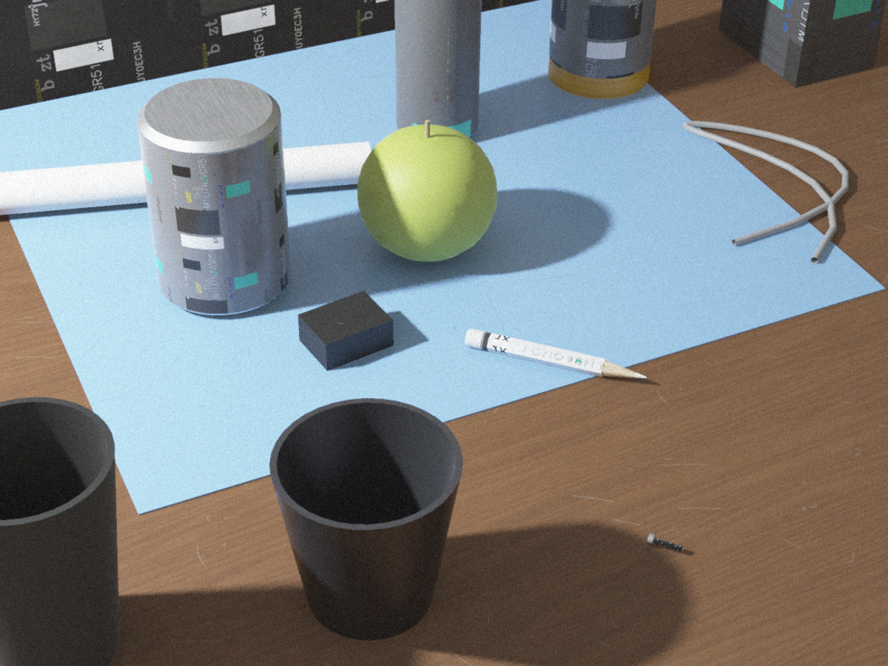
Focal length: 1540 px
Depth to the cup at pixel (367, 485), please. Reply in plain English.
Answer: About 68.5 centimetres from the camera.
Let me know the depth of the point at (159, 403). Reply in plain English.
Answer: That's 78.2 centimetres.
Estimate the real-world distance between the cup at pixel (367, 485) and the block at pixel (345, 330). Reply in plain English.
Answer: ~13.7 centimetres
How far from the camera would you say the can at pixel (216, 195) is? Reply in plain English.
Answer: About 78.7 centimetres from the camera.
